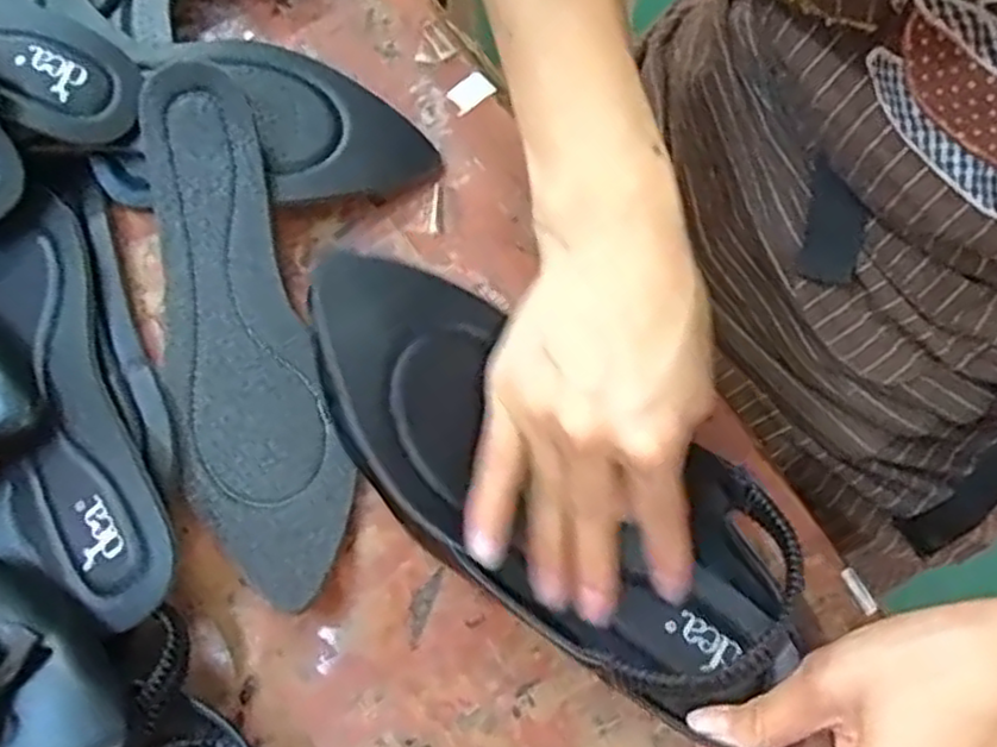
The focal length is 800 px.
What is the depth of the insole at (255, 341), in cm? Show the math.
Endpoints: (153, 73), (308, 605)
Real size ≈ 24.8 cm
Size in the image = sqrt((308 - 153)^2 + (605 - 73)^2) = 554 px
Distance = focal length * real size / size in the image = 800 * 24.8 / 554 = 35.8 cm
